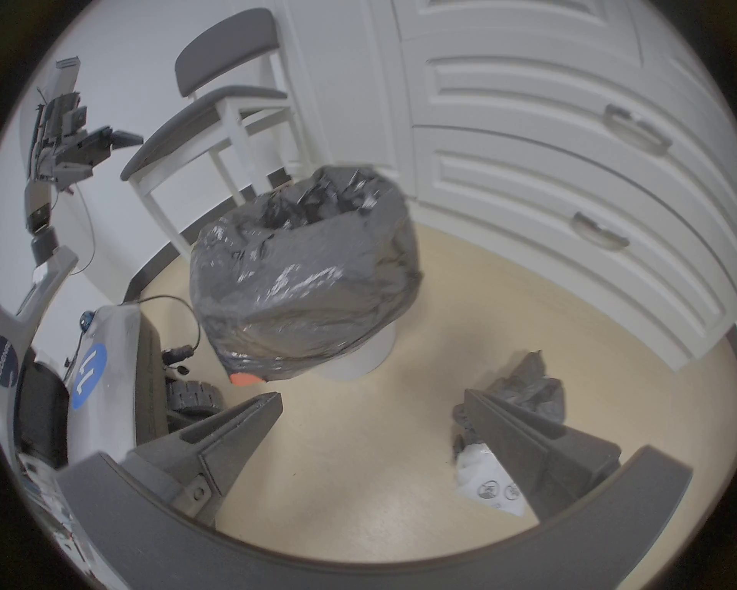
### Which sits closer to the camera, the spot at (337, 297) or the spot at (439, 428), in this frame? Answer in a sentence.
The nearer one is the spot at (337, 297).

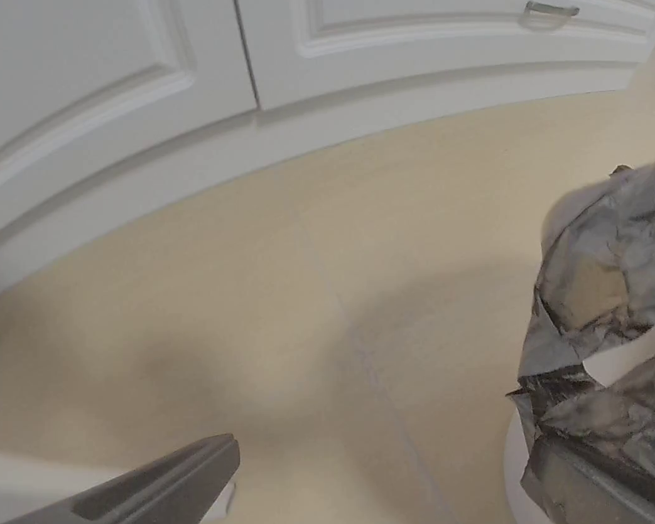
### Which sits closer to the camera, the spot at (95, 281) or the spot at (303, 437), in this frame? Answer in a sentence.
The nearer one is the spot at (303, 437).

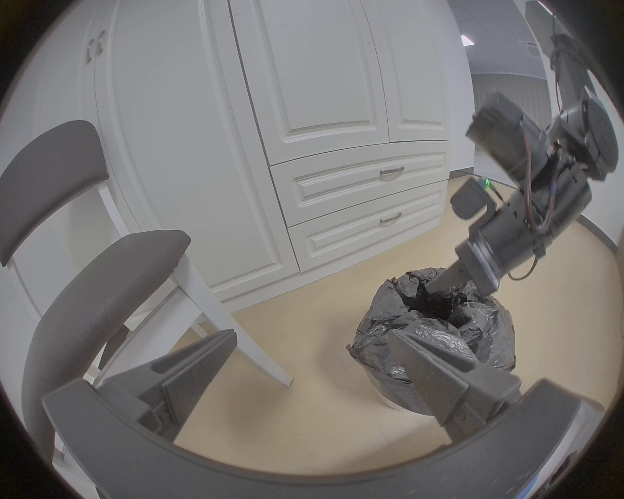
### Which sits closer to the camera, the spot at (232, 183) or the spot at (422, 206), in this frame? Answer in a sentence.
The nearer one is the spot at (232, 183).

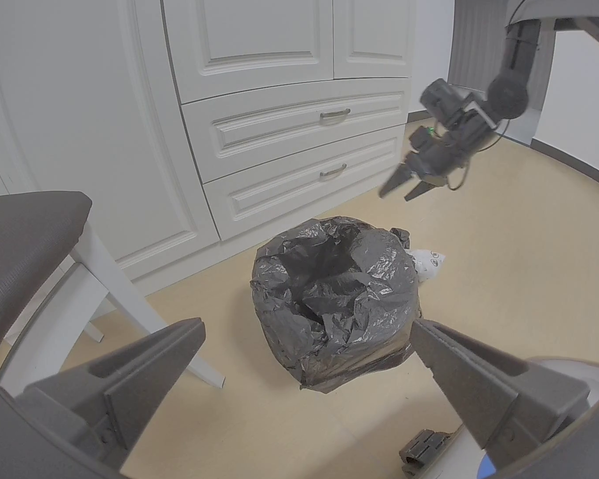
### Which sits closer to the camera, the spot at (194, 32) or the spot at (282, 41), in this frame? Answer in a sentence.
The nearer one is the spot at (194, 32).

